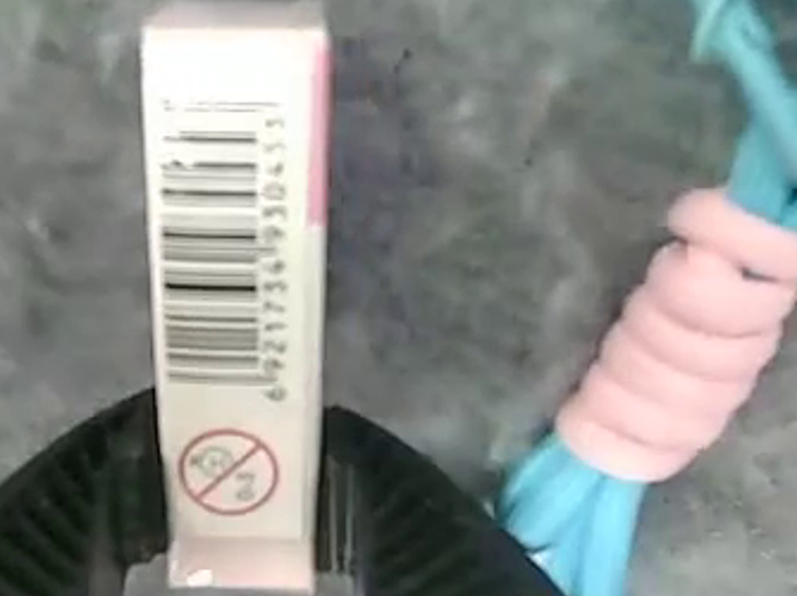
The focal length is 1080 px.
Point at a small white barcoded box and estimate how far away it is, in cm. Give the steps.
Position in the image: (232, 194)
Edges: (151, 298), (325, 298)
Span in pixels = 325 − 151 = 174 px
Physical span ≈ 1.8 cm
Distance = focal length × physical span ÷ span in pixels = 1080 × 1.8 ÷ 174 = 11.2 cm
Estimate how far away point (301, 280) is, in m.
0.110
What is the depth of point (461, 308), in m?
0.140
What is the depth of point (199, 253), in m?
0.109
